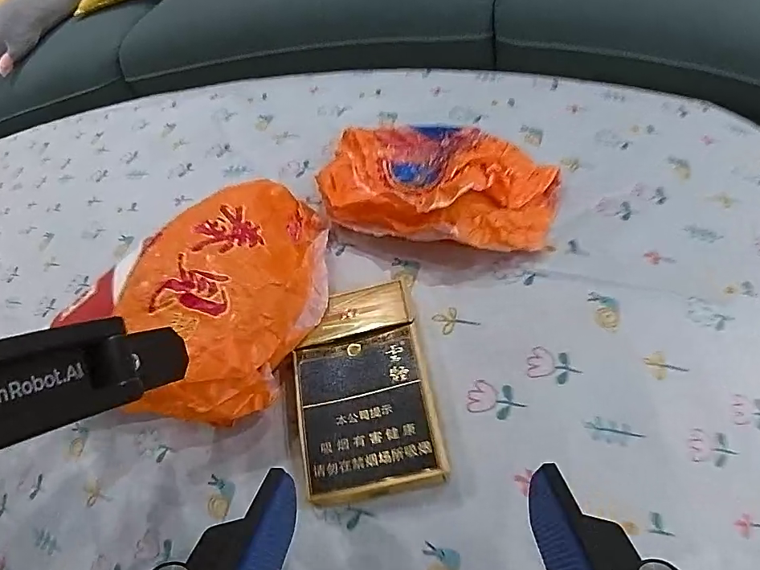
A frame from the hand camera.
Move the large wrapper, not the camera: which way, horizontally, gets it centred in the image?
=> right
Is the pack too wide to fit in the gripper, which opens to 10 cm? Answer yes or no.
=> no
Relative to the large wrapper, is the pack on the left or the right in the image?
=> right
